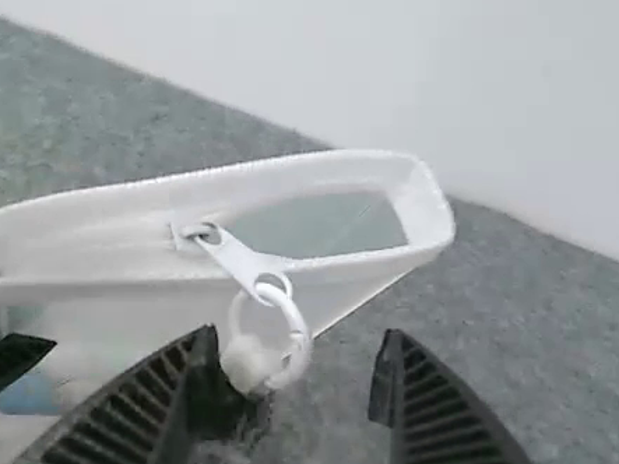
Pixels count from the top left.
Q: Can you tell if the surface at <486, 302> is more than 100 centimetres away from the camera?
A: No
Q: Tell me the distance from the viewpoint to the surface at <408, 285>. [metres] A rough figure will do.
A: 0.43 metres
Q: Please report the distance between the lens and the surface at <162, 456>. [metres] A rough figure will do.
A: 0.10 metres
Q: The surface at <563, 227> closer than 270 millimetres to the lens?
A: No
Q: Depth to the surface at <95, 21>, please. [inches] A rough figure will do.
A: 22 inches
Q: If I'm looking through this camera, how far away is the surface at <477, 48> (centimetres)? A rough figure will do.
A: 46 centimetres
